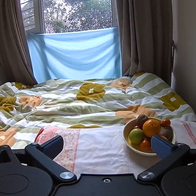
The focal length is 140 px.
Find the depth of the white cloth @ 105,152. (Unit: m)

Approximately 0.43 m.

depth from camera for the bowl @ 125,139
(Unit: m)

Approximately 0.45 m.

I need to know which is nearer the camera, the spot at 194,27 or the spot at 102,21.

The spot at 194,27.

Could you check if the spot at 188,4 is closer to the camera than 0.43 m? Return a boolean.

False

Along the viewing direction, how far away is the spot at 47,67 (m)?

Approximately 1.66 m.

